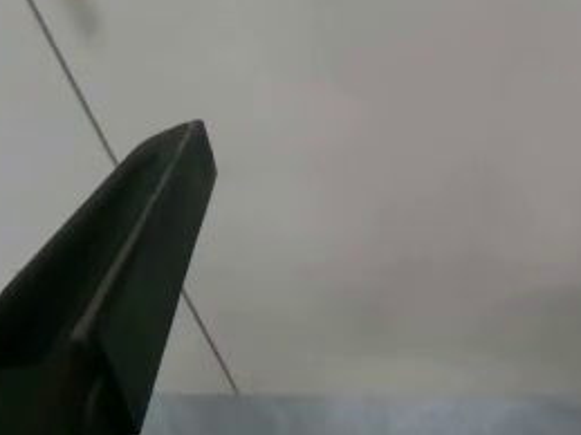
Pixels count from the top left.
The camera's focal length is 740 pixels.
Estimate depth: pixel (x=362, y=115).
[A] 651 mm
[B] 345 mm
Answer:
[B] 345 mm
Estimate depth: pixel (x=286, y=243).
[A] 241 mm
[B] 839 mm
[C] 450 mm
[D] 1565 mm
Answer:
[C] 450 mm
Estimate depth: pixel (x=539, y=276).
[A] 161 mm
[B] 452 mm
[C] 96 mm
[D] 269 mm
Answer:
[B] 452 mm
Estimate depth: pixel (x=306, y=306).
[A] 515 mm
[B] 351 mm
[C] 239 mm
[D] 163 mm
Answer:
[A] 515 mm
Estimate depth: pixel (x=478, y=234).
[A] 418 mm
[B] 124 mm
[C] 67 mm
[D] 227 mm
Answer:
[A] 418 mm
Estimate depth: pixel (x=391, y=63).
[A] 175 mm
[B] 98 mm
[C] 314 mm
Answer:
[C] 314 mm
From where this photo was taken, how far away is pixel (x=337, y=364)?
[A] 298 mm
[B] 594 mm
[C] 421 mm
Answer:
[B] 594 mm
Based on this photo, what's the distance between pixel (x=306, y=306) and pixel (x=286, y=243)?
[A] 81 mm
[B] 40 mm
[C] 115 mm
[D] 57 mm
Answer:
[A] 81 mm
